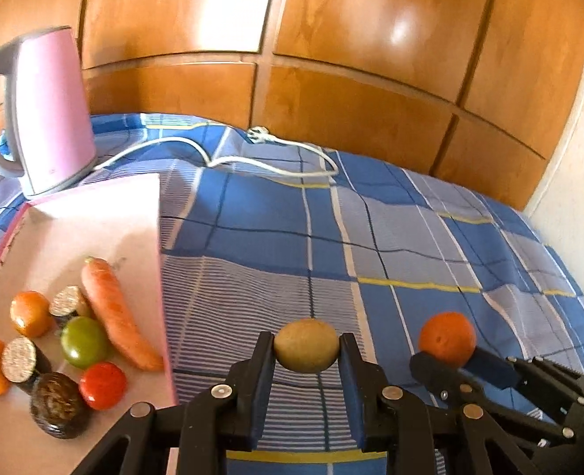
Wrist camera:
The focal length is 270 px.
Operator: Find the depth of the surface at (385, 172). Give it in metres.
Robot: approximately 0.433 m
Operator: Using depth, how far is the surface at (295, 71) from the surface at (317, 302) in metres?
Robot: approximately 0.388 m
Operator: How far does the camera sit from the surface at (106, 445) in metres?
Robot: approximately 0.043 m
